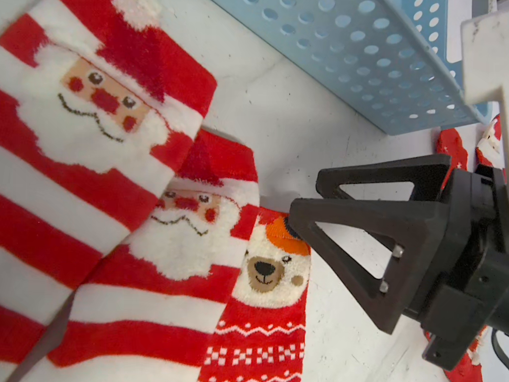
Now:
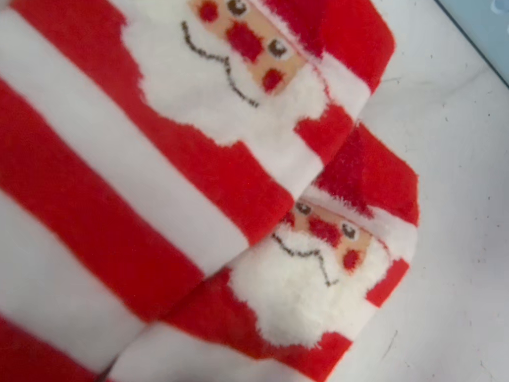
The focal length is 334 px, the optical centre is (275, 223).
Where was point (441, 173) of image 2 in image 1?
[253, 142]
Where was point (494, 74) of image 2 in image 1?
[290, 61]
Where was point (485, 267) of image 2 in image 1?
hidden
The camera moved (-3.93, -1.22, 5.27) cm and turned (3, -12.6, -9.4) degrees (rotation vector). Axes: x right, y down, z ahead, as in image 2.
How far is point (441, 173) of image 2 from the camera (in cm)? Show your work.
Match in image 1: (253, 142)
Lens distortion: small, but non-square pixels can throw off triangulation
Depth by eye ≈ 15.7 cm
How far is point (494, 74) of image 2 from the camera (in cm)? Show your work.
Match in image 1: (290, 61)
Lens distortion: small, but non-square pixels can throw off triangulation
Depth by eye ≈ 18.0 cm
